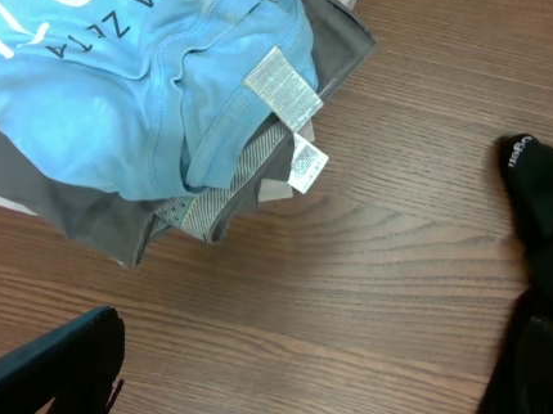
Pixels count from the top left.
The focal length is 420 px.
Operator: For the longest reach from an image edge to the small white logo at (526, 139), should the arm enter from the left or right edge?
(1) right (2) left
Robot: (2)
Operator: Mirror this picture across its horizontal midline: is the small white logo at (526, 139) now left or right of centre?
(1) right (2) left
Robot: (1)
